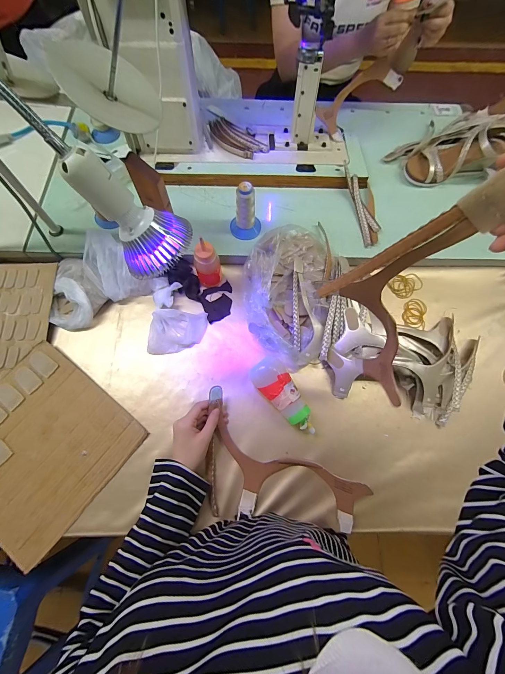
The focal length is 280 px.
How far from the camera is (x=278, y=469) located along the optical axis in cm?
48.8

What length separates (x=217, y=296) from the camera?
59.2cm

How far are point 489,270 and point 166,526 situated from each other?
2.525 ft

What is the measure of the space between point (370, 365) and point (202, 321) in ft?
1.068

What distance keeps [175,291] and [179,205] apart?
0.218 metres

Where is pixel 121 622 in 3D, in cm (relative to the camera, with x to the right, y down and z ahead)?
(-11.0, 23.9, 23.1)

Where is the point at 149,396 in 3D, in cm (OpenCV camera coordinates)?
(-19.7, 11.4, 52.7)

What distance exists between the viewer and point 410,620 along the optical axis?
190 millimetres

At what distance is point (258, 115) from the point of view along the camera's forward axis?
732mm

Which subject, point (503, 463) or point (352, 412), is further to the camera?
point (352, 412)

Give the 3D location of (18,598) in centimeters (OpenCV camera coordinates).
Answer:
(-53.7, 59.8, 63.1)

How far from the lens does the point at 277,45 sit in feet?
2.353

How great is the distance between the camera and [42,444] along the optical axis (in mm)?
491

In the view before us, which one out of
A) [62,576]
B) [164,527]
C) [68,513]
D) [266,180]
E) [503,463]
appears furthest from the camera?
[62,576]

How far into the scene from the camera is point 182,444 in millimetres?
452

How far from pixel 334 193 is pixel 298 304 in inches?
12.02

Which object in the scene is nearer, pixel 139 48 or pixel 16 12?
pixel 139 48

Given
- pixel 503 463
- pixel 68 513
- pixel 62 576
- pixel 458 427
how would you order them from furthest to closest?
pixel 62 576 > pixel 458 427 > pixel 68 513 > pixel 503 463

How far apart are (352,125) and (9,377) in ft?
3.242

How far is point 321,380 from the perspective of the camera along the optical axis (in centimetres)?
53.9

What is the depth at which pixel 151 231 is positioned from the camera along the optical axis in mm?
294

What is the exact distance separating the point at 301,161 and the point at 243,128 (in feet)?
0.628

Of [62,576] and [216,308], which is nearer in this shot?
[216,308]
